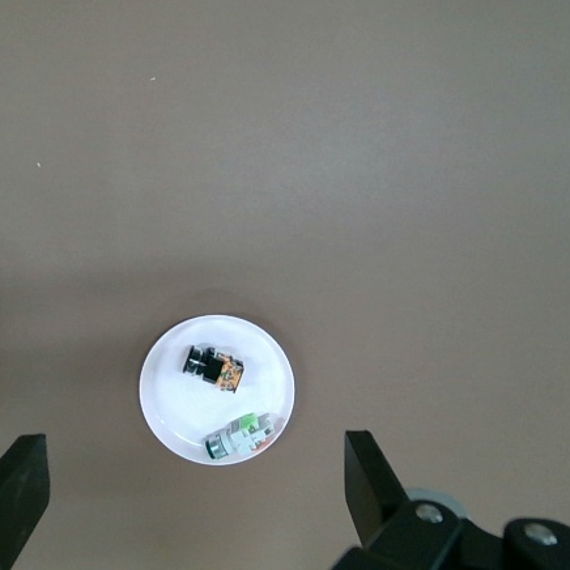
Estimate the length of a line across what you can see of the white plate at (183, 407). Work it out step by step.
Physical size ≈ 18.3 cm
Edges: (140, 390), (293, 390)
Apparent size = 293 − 140 = 153 px
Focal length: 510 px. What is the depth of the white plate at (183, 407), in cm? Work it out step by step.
Distance from the camera = focal length × physical size ÷ apparent size = 510 × 18.3 ÷ 153 = 61.0 cm
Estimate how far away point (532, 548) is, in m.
0.091
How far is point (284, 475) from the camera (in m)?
0.627
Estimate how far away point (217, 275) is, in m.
0.604
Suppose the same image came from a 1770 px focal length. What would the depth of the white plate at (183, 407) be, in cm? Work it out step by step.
Distance from the camera = focal length × physical size ÷ apparent size = 1770 × 18.3 ÷ 153 = 211.7 cm
